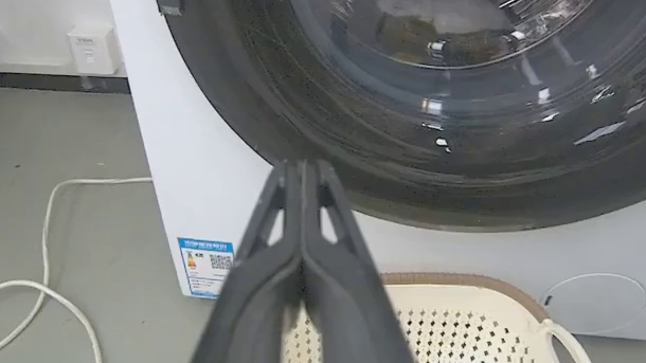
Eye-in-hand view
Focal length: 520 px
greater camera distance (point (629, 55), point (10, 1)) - point (10, 1)
